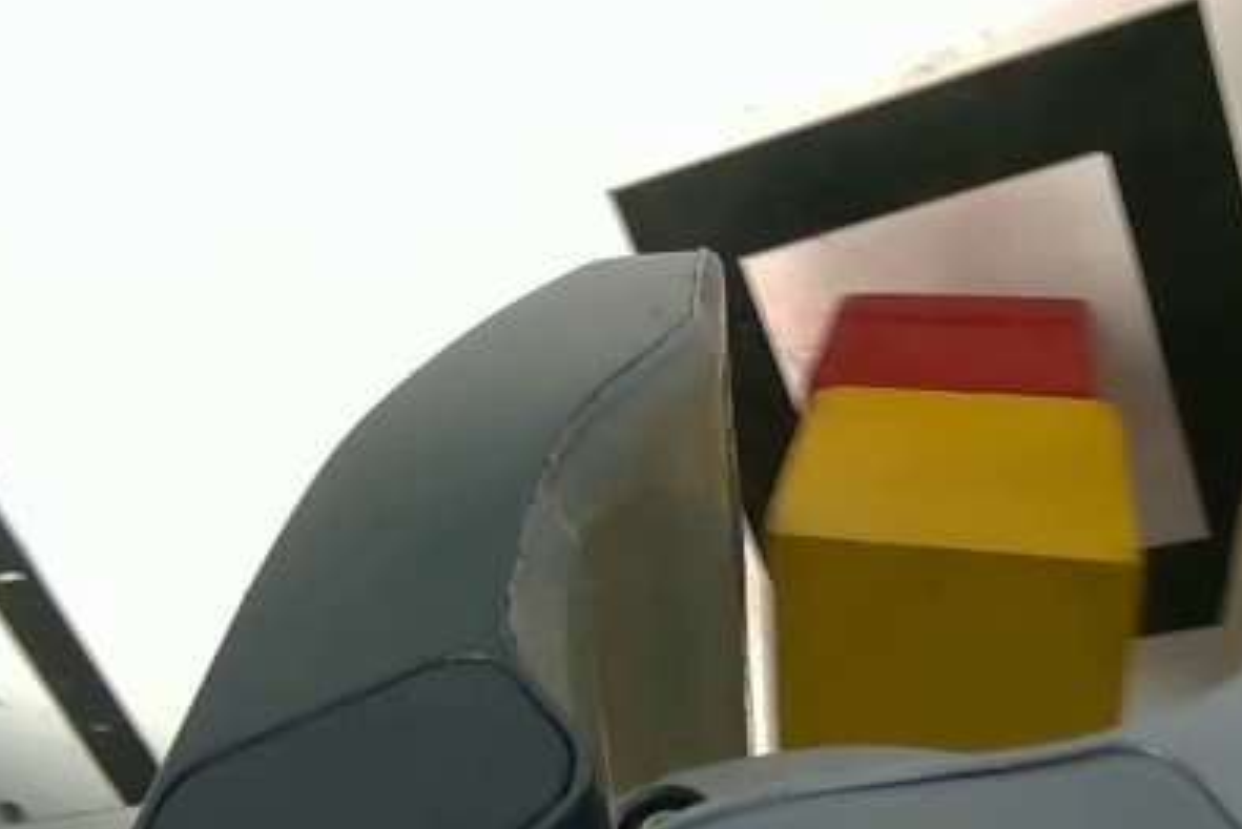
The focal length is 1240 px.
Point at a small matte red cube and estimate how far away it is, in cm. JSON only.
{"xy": [966, 345], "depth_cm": 18.5}
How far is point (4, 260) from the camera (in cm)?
24.9
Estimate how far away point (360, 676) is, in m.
0.074
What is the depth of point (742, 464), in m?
0.228
